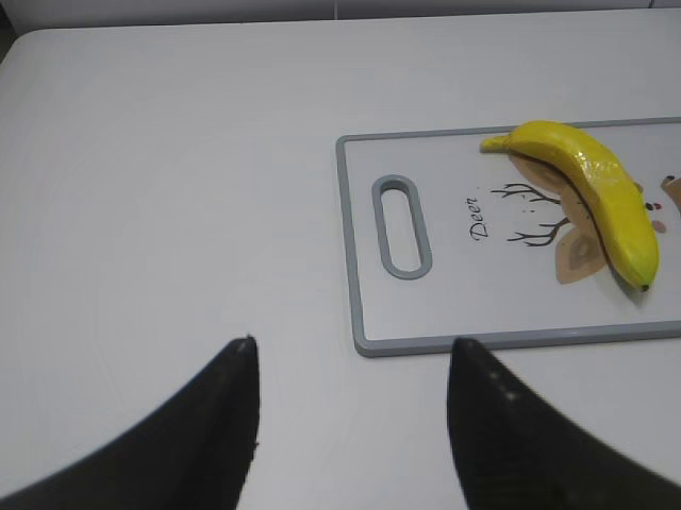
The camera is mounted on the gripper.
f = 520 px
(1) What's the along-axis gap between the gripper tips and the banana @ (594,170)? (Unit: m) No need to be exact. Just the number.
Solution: 0.33
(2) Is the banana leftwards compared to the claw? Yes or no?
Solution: no
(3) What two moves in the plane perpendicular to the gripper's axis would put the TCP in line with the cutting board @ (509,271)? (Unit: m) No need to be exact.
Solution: right: 0.13 and down: 0.09
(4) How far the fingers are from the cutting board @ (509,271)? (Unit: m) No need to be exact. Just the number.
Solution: 0.31
